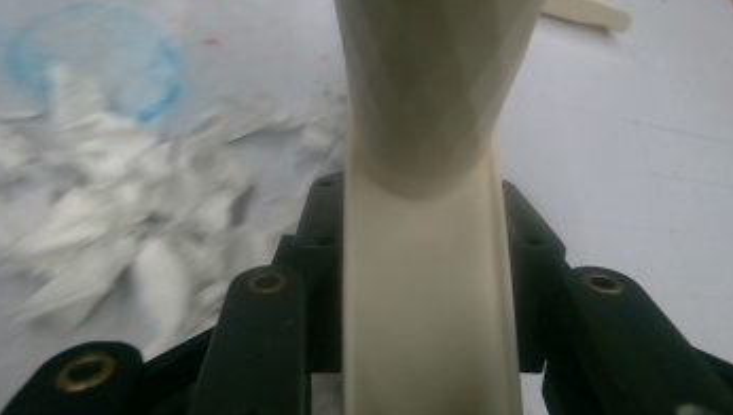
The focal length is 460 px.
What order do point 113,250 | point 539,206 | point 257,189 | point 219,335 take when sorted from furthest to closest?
point 539,206, point 257,189, point 113,250, point 219,335

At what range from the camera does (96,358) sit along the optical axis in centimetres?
6.1

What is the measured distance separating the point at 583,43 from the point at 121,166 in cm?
23.1

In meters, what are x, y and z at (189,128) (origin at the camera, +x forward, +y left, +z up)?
(0.146, 0.056, 0.025)

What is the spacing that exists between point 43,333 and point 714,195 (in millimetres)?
285

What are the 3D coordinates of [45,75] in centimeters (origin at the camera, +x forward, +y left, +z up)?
(13.7, 9.6, 4.0)

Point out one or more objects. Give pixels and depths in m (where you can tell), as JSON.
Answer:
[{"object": "smooth cream brush handle", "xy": [422, 295], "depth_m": 0.077}, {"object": "blue chalky ring", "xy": [94, 56]}]

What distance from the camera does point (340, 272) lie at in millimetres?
82

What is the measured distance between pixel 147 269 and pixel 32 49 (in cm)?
8.2

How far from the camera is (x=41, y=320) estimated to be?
4.44 inches

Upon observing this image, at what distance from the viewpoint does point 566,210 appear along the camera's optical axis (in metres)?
0.190

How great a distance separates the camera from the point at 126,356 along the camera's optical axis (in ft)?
0.203

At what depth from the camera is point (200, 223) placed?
4.95 inches

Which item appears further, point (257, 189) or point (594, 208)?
point (594, 208)

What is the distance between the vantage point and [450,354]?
72 mm

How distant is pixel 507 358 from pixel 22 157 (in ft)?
0.438

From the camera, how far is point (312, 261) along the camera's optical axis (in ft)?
0.269

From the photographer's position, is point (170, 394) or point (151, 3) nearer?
point (170, 394)
